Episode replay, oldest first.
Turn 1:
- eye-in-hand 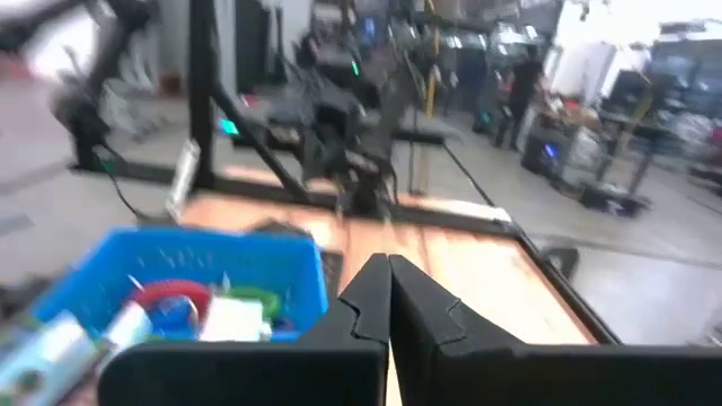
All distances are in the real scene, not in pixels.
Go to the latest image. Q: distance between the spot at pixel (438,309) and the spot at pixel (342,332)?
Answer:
0.02 m.
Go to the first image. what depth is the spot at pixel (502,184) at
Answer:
4.20 m.
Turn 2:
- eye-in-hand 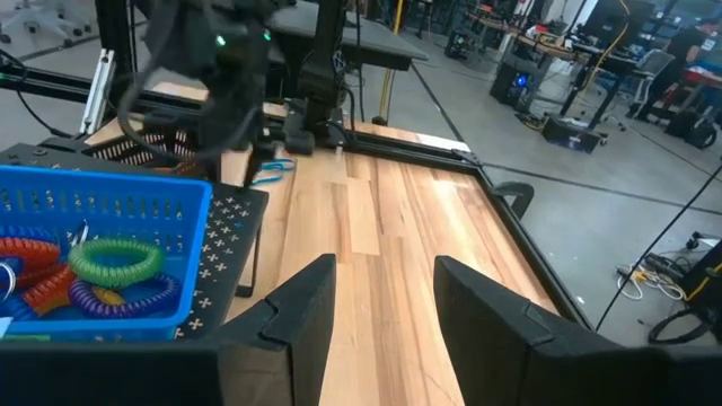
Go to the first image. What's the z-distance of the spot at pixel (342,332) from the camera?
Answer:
0.06 m.
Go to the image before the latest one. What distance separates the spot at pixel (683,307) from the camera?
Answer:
2.37 m.
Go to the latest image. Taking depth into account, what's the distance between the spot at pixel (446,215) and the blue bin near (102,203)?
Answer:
0.53 m.
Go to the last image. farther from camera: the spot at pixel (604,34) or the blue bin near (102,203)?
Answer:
The spot at pixel (604,34).
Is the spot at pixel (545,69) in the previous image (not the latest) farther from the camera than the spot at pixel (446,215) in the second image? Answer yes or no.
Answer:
Yes.
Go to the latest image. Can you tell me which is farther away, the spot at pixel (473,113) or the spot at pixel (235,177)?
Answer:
The spot at pixel (473,113).
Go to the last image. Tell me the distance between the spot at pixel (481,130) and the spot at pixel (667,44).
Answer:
3.06 m.
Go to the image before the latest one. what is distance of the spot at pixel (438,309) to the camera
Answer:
0.07 m.
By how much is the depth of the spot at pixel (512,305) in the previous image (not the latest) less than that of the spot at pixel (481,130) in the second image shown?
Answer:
3.28 m.
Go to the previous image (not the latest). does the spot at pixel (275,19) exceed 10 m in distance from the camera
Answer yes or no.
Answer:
No.
